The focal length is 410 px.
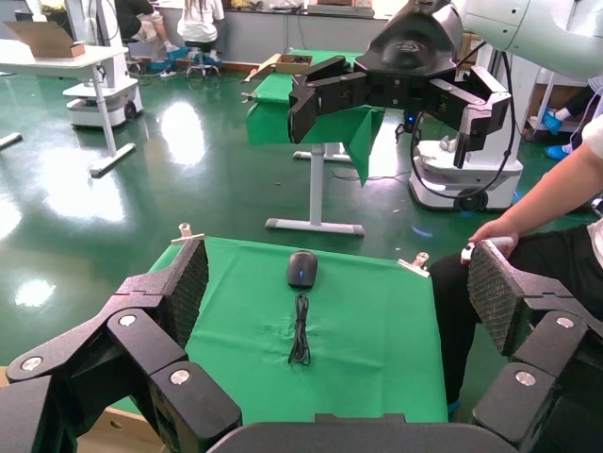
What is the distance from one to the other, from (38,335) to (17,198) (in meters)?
1.186

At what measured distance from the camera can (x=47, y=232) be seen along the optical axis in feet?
6.949

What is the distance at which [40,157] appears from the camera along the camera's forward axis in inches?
112.85

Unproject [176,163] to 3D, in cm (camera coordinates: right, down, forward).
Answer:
(-85.7, -43.1, 285.3)

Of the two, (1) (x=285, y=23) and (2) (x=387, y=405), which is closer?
(2) (x=387, y=405)

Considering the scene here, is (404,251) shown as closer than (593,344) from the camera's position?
No

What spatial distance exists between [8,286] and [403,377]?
5.939 ft

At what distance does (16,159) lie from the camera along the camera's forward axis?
281.4 cm

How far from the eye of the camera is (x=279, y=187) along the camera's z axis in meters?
2.604

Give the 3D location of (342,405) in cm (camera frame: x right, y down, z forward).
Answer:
(6.1, 26.7, 60.6)

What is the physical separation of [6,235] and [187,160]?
117.4cm

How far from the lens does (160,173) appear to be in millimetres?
2717

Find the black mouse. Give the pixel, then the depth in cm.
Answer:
[301, 269], 83.3 cm

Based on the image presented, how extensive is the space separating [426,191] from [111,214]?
68.76 inches

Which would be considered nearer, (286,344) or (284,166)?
(286,344)

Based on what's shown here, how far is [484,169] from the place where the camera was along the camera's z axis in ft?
7.070

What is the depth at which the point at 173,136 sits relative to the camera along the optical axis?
3.270 meters

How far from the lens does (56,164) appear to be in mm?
2765
